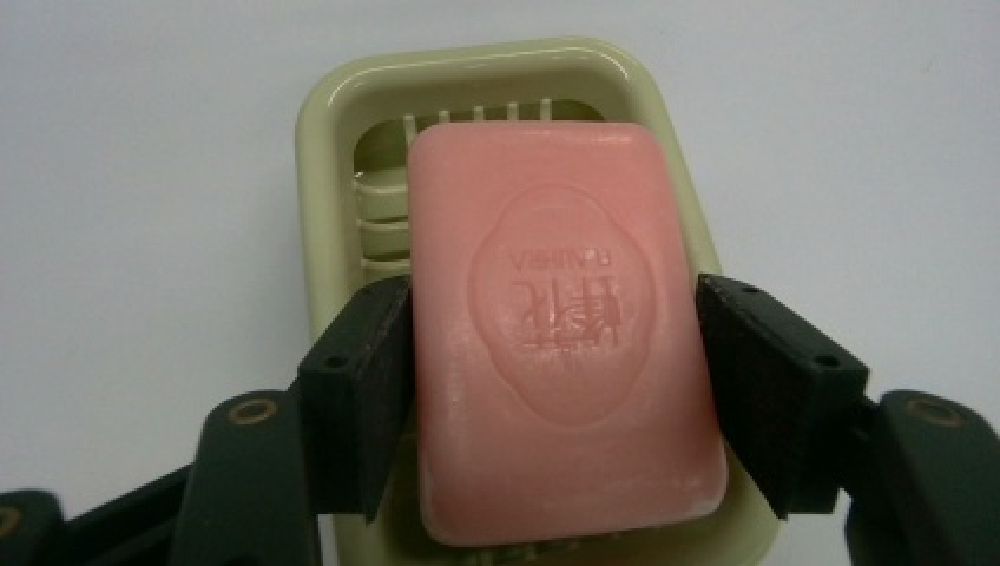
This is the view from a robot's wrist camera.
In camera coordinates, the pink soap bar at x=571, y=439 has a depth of 8 centimetres.
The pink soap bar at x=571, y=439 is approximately 5 centimetres in width.
